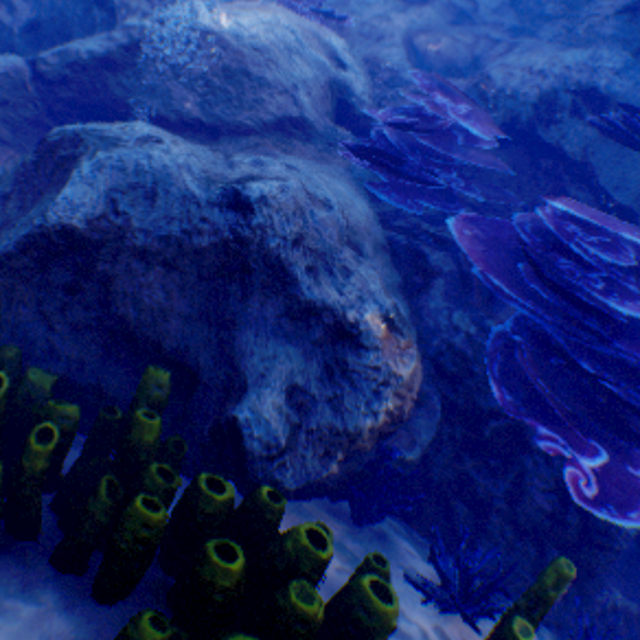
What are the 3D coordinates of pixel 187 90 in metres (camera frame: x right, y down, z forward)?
(-1.14, -1.98, 5.74)

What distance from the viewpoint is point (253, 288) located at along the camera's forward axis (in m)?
3.89

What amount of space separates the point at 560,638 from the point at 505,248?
98.8 inches

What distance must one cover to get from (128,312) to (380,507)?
189cm

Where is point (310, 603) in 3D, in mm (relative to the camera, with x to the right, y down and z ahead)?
(-38, 963, 2706)

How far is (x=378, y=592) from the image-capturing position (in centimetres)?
298

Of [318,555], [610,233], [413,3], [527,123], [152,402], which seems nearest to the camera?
[318,555]

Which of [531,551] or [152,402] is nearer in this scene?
[152,402]

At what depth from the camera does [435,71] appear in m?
7.60

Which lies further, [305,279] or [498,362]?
[498,362]

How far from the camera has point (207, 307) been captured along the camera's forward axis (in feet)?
12.9

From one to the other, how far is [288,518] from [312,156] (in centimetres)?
300

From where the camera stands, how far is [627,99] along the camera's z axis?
6140 millimetres

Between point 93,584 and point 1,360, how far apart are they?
1280 millimetres

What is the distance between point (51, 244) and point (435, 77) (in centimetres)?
375

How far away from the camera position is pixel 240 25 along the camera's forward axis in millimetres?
5732

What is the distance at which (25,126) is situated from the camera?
629 cm

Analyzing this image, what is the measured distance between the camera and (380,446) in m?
4.49

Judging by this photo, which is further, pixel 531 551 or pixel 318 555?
pixel 531 551

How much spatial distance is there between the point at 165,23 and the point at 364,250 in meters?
2.77

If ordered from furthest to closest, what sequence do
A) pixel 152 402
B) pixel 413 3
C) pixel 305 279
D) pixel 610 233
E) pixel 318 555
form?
pixel 413 3, pixel 610 233, pixel 305 279, pixel 152 402, pixel 318 555

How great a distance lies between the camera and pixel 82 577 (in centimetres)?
294

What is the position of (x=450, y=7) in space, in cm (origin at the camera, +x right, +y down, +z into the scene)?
(161, -386, 809)
